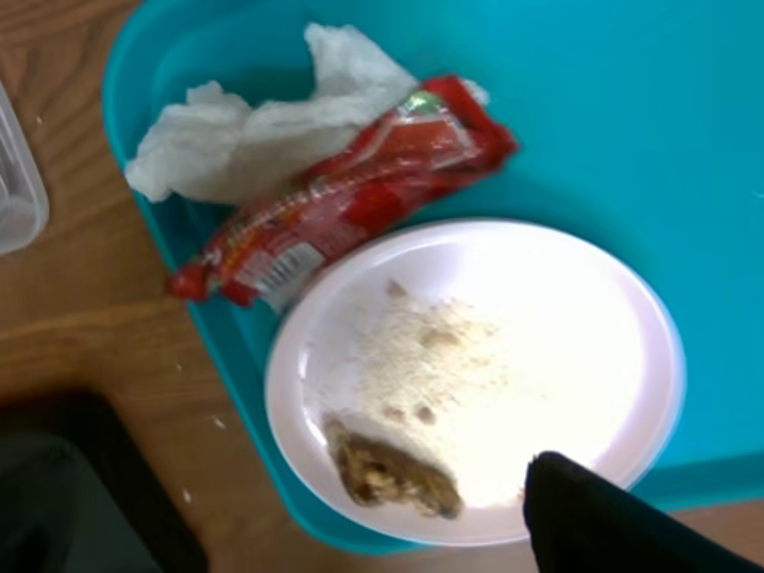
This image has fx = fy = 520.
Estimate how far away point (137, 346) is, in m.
0.28
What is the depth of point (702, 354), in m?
0.24
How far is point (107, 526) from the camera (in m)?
0.28
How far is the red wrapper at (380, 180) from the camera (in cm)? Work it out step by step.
Real size ≈ 12.3 cm
Edges: (220, 292), (482, 110)
Size in the image = sqrt((482 - 220)^2 + (292 - 110)^2) = 319 px
Distance from the camera = focal length * real size / size in the image = 520 * 12.3 / 319 = 20.1 cm
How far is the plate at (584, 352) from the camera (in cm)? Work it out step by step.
Real size ≈ 18.5 cm
Edges: (292, 467), (652, 290)
Size in the image = sqrt((652 - 292)^2 + (467 - 290)^2) = 401 px
Distance from the camera = focal length * real size / size in the image = 520 * 18.5 / 401 = 24.0 cm
